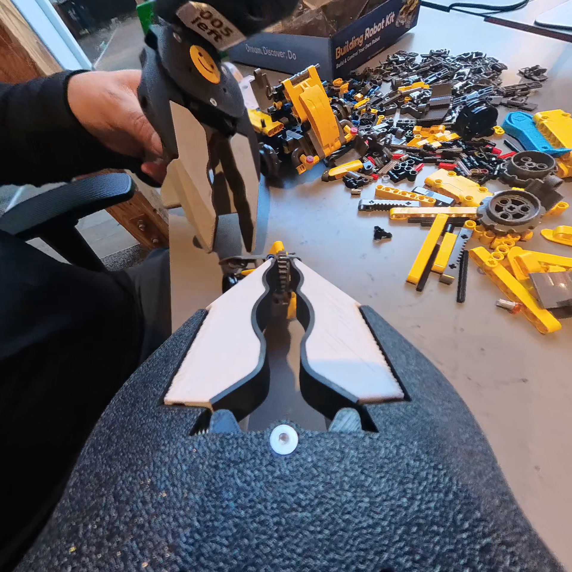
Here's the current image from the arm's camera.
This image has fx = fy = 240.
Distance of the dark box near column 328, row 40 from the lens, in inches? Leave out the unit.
13.9
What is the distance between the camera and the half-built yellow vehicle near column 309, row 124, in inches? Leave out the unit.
9.8
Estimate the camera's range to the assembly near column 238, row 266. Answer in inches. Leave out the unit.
7.0
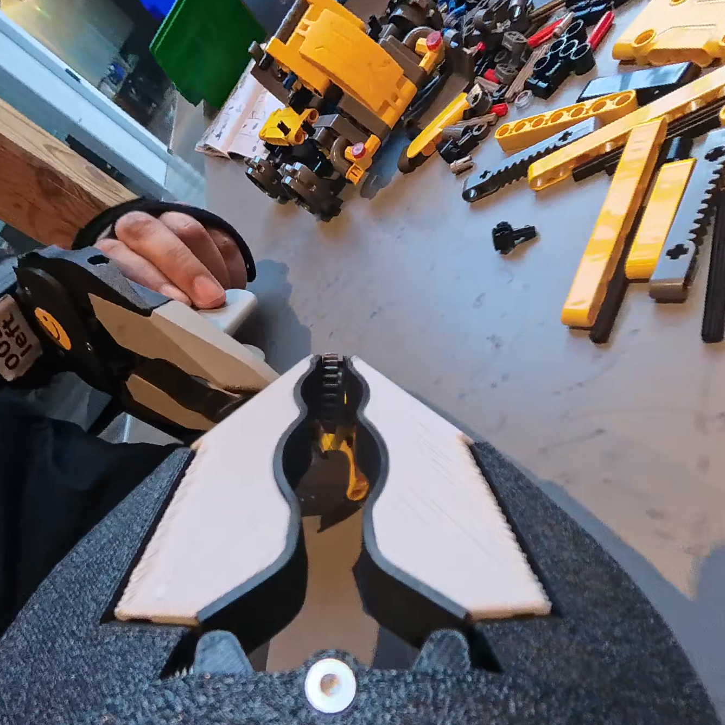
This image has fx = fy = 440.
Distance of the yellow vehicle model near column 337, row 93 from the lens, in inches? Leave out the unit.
10.0
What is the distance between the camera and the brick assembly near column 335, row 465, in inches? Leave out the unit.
6.3
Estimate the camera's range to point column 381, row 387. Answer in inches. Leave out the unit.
4.6
